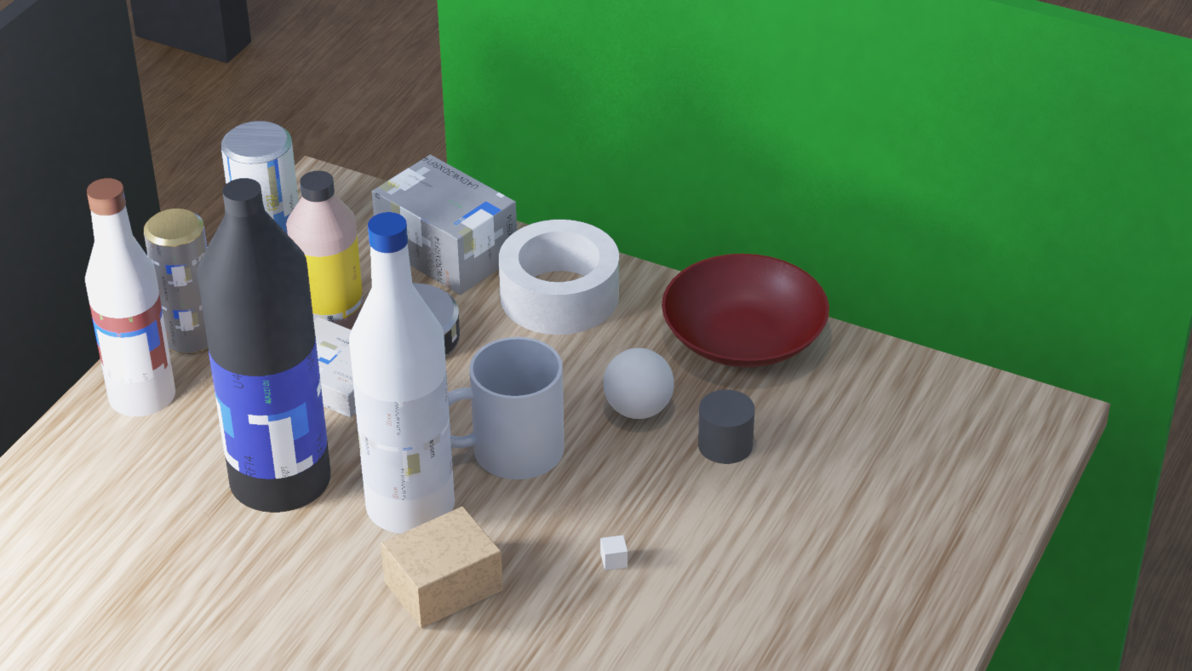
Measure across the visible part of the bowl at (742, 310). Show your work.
Real span: about 15.2 cm
Edges: (662, 310), (828, 310)
Span in pixels = 828 - 662 = 166 px
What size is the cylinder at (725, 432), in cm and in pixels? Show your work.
Real span: about 6.4 cm
Edges: (724, 463), (727, 389)
Span in pixels = sqrt((727 - 724)^2 + (463 - 389)^2) = 74 px
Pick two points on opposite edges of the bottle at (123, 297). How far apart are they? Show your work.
Real span: about 6.0 cm
Edges: (89, 303), (159, 291)
Span in pixels = sqrt((159 - 89)^2 + (303 - 291)^2) = 71 px
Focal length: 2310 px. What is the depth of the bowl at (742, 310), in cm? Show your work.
Distance = focal length * real span / span in pixels = 2310 * 15.2 / 166 = 211.5 cm
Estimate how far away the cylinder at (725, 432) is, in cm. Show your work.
Distance = focal length * real span / span in pixels = 2310 * 6.4 / 74 = 199.8 cm
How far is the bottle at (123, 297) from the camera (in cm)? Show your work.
Distance = focal length * real span / span in pixels = 2310 * 6.0 / 71 = 195.2 cm
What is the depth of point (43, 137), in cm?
230.4
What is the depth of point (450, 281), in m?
2.188
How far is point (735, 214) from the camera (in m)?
2.538
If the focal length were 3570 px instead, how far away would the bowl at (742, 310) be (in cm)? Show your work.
Distance = focal length * real span / span in pixels = 3570 * 15.2 / 166 = 326.9 cm
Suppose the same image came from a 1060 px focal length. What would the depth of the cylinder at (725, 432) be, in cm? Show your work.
Distance = focal length * real span / span in pixels = 1060 * 6.4 / 74 = 91.7 cm
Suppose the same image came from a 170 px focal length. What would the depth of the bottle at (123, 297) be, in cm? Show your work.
Distance = focal length * real span / span in pixels = 170 * 6.0 / 71 = 14.4 cm
